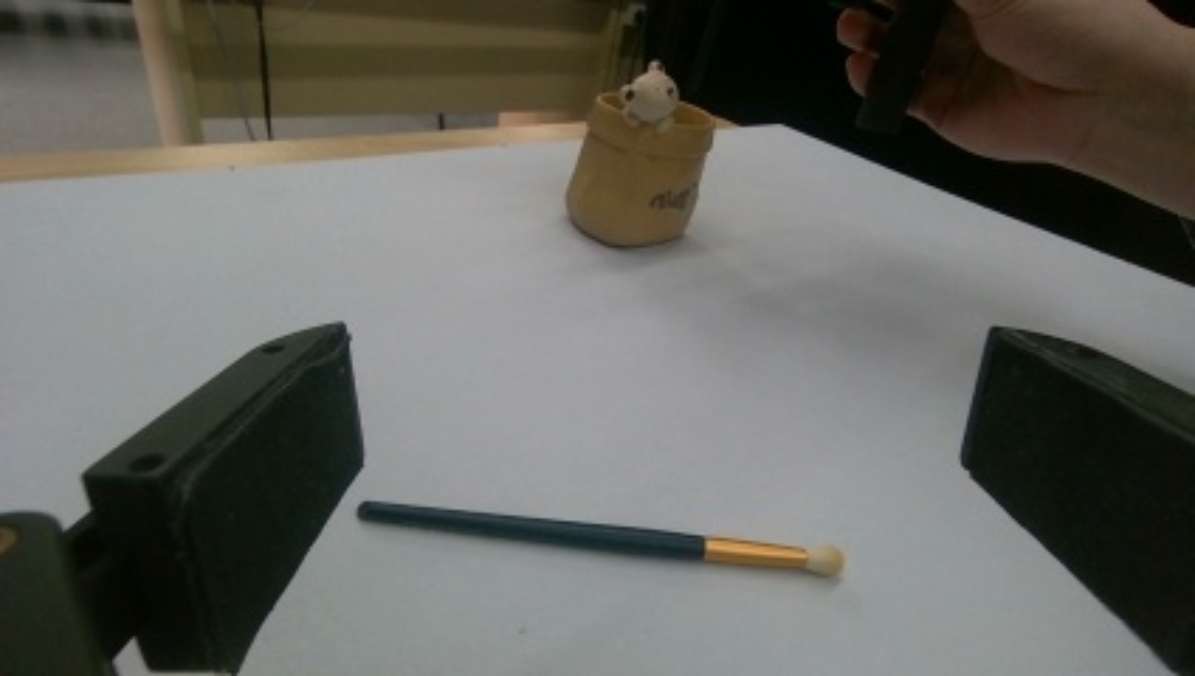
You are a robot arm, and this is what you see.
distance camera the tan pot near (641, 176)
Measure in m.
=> The tan pot near (641, 176) lies at roughly 0.354 m from the camera.
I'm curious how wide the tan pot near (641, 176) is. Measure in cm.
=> To fit around the tan pot near (641, 176), the fingers should spread 7.6 cm.
